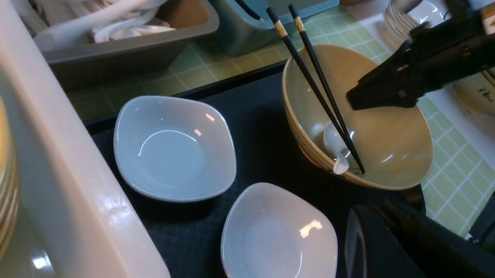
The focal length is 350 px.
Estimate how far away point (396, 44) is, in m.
0.758
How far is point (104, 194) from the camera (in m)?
0.197
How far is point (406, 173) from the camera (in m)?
0.435
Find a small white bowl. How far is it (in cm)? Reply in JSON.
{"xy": [174, 151], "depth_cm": 39.2}
